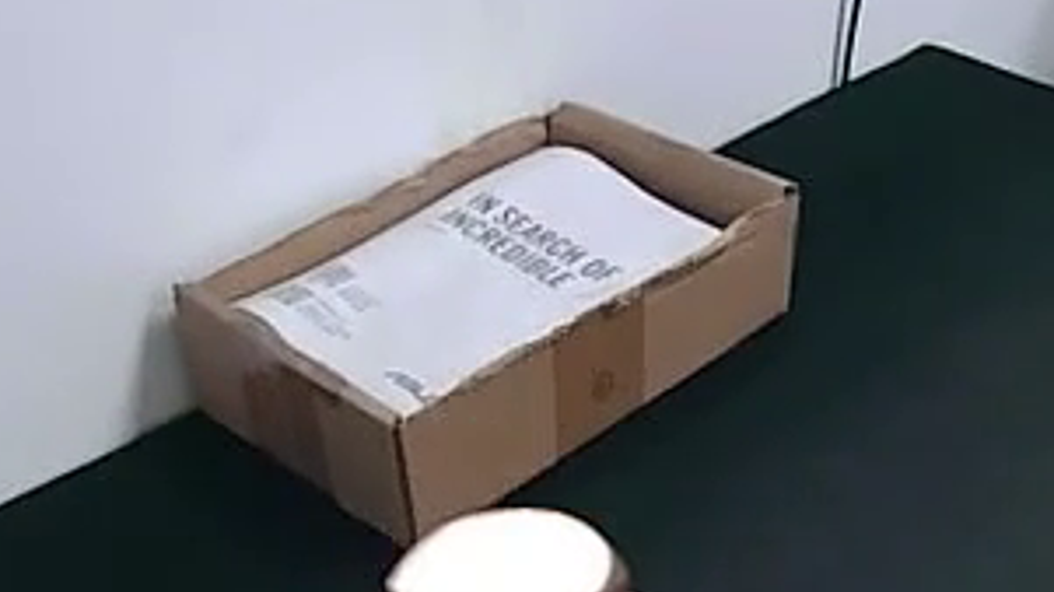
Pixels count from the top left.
Tell me how far into the scene the cardboard box at pixel column 411, row 471 sits, measured from the camera. Use a full sentence.
The cardboard box at pixel column 411, row 471 is at a depth of 17.3 inches.
Next: overall length of the cardboard box at pixel column 411, row 471. Use a full sentence.
The length of the cardboard box at pixel column 411, row 471 is about 7.6 inches.
